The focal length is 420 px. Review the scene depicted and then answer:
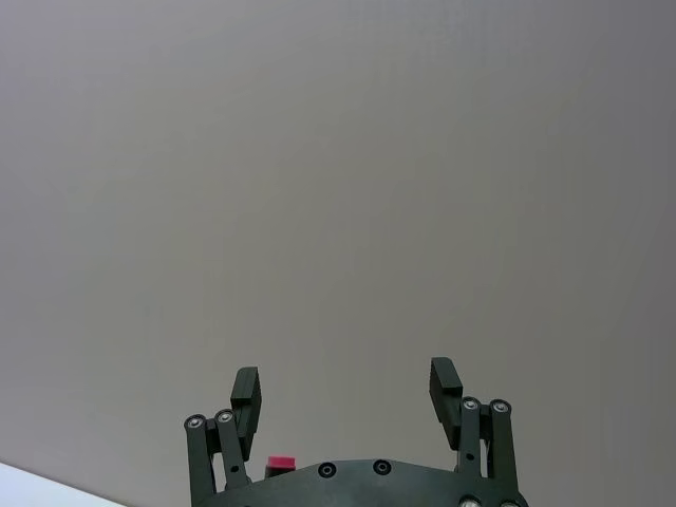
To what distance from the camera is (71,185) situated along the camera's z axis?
1.233ft

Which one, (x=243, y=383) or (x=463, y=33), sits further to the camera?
(x=463, y=33)

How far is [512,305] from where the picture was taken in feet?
0.837

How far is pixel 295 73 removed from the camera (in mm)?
287

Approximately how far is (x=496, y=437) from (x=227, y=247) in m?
0.249

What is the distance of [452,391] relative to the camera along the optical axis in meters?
0.147

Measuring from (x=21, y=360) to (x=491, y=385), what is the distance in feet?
1.506

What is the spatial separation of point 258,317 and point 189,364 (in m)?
0.085

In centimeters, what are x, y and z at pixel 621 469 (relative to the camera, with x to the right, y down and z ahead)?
(17.0, 12.8, 24.5)

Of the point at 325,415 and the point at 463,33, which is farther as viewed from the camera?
the point at 325,415

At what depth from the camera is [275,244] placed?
0.311 metres

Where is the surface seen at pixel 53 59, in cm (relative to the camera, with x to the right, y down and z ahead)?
(-25.0, -17.2, 36.6)

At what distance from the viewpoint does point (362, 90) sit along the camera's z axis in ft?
0.892

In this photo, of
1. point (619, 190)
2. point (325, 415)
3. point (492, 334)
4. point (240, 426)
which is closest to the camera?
point (240, 426)

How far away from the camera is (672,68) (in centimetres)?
21.1

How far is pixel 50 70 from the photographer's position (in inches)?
14.48

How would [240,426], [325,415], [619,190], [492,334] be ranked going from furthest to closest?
[325,415] > [492,334] > [619,190] > [240,426]

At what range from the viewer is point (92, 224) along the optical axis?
37.4 centimetres

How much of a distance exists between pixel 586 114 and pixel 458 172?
0.074m

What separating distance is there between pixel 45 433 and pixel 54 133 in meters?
0.307

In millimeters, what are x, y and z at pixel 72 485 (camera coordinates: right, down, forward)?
(-270, 239, 425)

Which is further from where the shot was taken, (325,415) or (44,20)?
(44,20)

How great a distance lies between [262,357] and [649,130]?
0.948 feet
